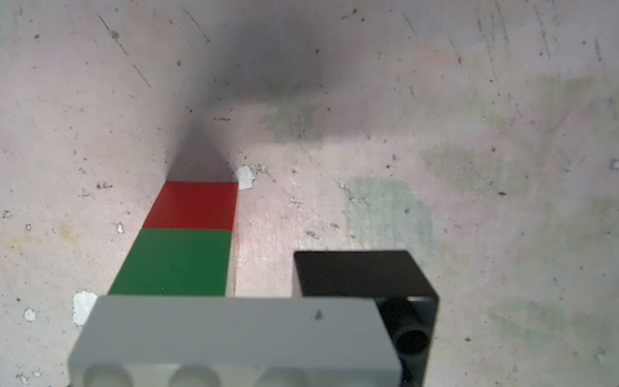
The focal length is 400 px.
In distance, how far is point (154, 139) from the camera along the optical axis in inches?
6.33

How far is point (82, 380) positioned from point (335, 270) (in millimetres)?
62

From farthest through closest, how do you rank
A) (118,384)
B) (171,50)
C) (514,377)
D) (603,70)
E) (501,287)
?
(514,377) → (501,287) → (603,70) → (171,50) → (118,384)

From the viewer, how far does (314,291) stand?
3.91 inches

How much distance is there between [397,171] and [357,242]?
0.035 meters

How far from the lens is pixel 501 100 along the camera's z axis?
6.83 inches

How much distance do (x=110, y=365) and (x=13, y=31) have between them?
0.141 m

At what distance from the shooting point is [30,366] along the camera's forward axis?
0.198m

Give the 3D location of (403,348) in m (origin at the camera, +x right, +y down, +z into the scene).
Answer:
(0.020, 0.032, 0.101)

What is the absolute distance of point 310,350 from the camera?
0.073m

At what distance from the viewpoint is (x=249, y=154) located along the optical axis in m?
0.169

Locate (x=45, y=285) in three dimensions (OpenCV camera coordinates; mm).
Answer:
(-130, 43, 181)

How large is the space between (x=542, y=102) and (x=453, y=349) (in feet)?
0.369

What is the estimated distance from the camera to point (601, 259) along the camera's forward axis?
8.13 inches

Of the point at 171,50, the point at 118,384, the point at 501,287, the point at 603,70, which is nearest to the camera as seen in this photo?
the point at 118,384

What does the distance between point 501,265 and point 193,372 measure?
0.554ft

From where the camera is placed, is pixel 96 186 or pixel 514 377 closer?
pixel 96 186

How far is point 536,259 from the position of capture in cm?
20.3

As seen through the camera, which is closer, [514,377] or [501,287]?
[501,287]

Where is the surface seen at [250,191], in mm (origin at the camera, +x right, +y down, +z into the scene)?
(-27, -1, 175)

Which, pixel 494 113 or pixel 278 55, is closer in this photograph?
pixel 278 55

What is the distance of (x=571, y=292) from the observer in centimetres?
21.2

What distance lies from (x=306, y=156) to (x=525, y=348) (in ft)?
0.451
